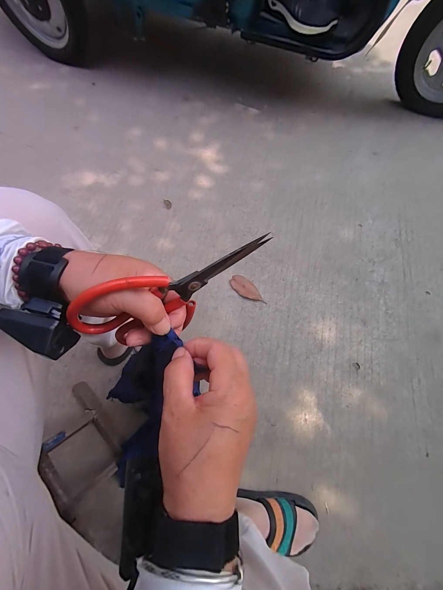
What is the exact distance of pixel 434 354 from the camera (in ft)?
2.450

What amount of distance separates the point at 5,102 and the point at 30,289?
147.7 cm

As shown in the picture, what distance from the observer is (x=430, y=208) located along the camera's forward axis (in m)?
0.958

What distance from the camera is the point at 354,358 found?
0.730 m

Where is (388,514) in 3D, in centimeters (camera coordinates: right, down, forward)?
(40.7, 53.7, 59.9)

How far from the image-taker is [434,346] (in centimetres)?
75.5

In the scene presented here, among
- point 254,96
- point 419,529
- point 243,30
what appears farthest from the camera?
point 254,96

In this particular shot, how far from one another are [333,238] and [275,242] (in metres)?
0.208

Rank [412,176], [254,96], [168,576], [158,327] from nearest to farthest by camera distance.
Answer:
[168,576] < [158,327] < [412,176] < [254,96]

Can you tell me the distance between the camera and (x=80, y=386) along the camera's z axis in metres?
0.671

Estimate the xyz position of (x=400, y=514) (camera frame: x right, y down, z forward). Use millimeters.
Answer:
(435, 536, 598)

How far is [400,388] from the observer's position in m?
0.707

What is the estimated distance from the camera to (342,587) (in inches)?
22.05

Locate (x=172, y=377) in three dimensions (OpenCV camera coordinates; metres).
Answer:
(-0.039, 0.066, 0.197)

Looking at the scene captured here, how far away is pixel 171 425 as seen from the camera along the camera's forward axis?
0.178 metres

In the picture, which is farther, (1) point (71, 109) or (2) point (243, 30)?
(1) point (71, 109)

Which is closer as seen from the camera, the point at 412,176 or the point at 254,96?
the point at 412,176

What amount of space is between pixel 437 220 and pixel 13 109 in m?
1.824

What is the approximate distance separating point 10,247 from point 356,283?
872 mm

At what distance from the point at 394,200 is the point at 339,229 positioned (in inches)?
10.93

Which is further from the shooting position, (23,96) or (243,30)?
(23,96)

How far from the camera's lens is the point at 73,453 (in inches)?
24.96

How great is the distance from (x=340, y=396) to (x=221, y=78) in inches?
53.02
